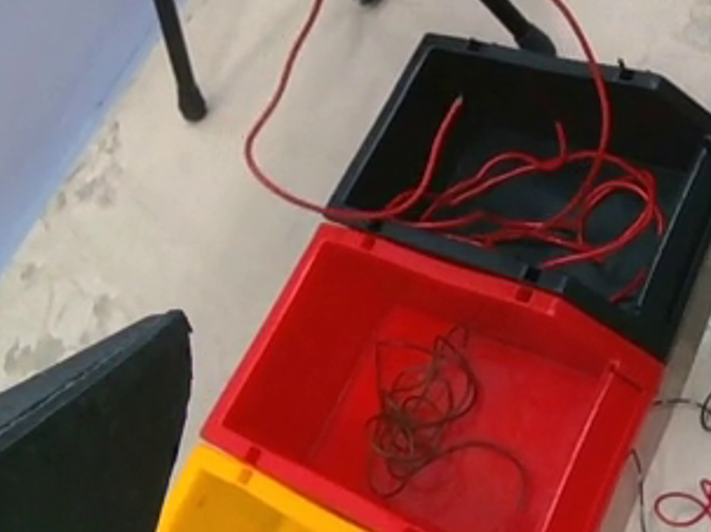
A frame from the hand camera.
Along the camera's viewing axis, the black bin at <700, 249> is 41.4 cm out.
From the lens, the surface at <282, 219> is about 59.2 cm away.
From the lens, the surface at <554, 317> is about 39.2 cm away.
From the viewpoint of this photo, the surface at <278, 432> is 47.9 cm away.
